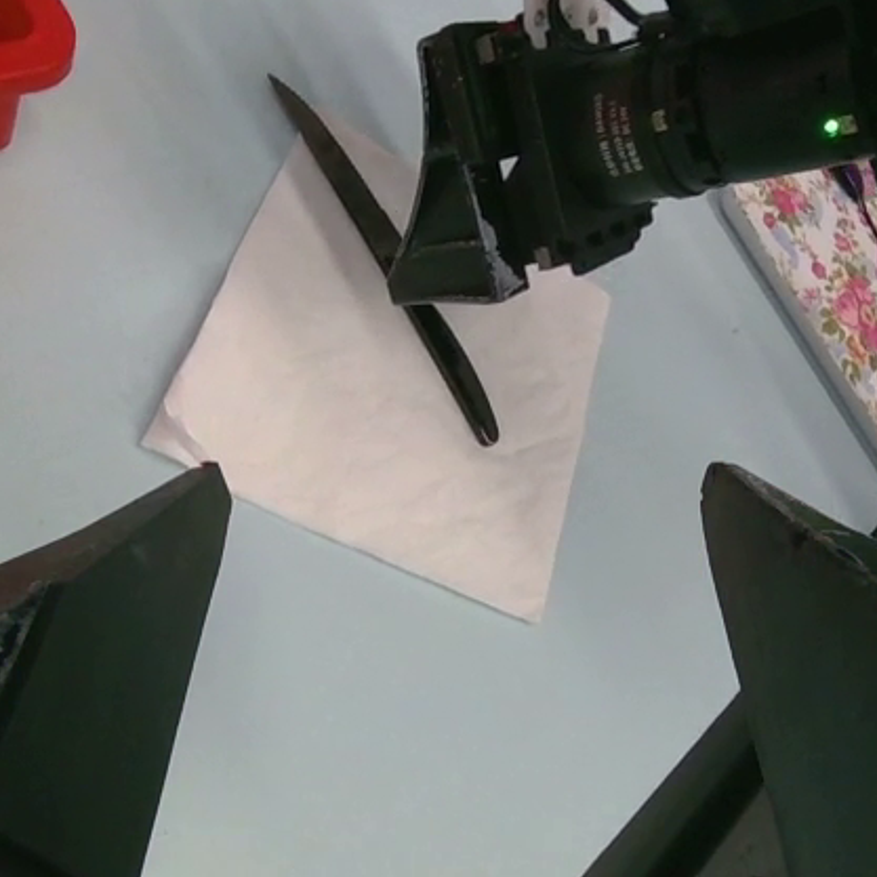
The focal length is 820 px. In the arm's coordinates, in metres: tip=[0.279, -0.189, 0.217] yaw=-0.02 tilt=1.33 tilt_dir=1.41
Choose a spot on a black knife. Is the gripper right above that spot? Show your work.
Black knife: pixel (371, 221)
Where the gripper would land: (200, 626)
Error right in the image ≈ 0.058 m
Error up in the image ≈ 0.202 m
Image right, in the arm's axes = (cos(yaw), sin(yaw)) = (cos(-0.02), sin(-0.02)) = (1.000, -0.020)
Image up, in the arm's axes = (-sin(yaw), cos(yaw)) = (0.020, 1.000)
Move = error right * image right + error up * image up = 0.058 * (1.000, -0.020) + 0.202 * (0.020, 1.000) = (0.062, 0.201) m
Target = tip + move = (0.279, -0.189) + (0.062, 0.201) = (0.341, 0.012) m
Length of the move = sqrt(0.062^2 + 0.201^2) = 0.210 m
Lined up (within 0.02 m)? 0.210 >= 0.02, so no
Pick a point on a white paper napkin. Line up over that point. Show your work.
White paper napkin: pixel (306, 390)
Where the gripper would land: (200, 626)
Error right in the image ≈ 0.033 m
Error up in the image ≈ 0.106 m
Image right, in the arm's axes = (cos(yaw), sin(yaw)) = (cos(-0.02), sin(-0.02)) = (1.000, -0.020)
Image up, in the arm's axes = (-sin(yaw), cos(yaw)) = (0.020, 1.000)
Move = error right * image right + error up * image up = 0.033 * (1.000, -0.020) + 0.106 * (0.020, 1.000) = (0.035, 0.105) m
Target = tip + move = (0.279, -0.189) + (0.035, 0.105) = (0.314, -0.084) m
Length of the move = sqrt(0.035^2 + 0.105^2) = 0.111 m
Lined up before moving (within 0.02 m)? 0.111 >= 0.02, so no
